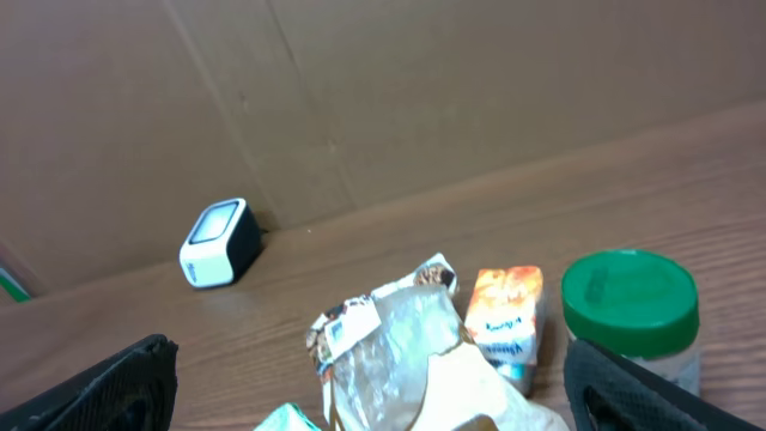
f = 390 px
### What left-right shift would put the TCP in line with the jar?
(A) right: 5.2 inches
(B) left: 5.2 inches
A

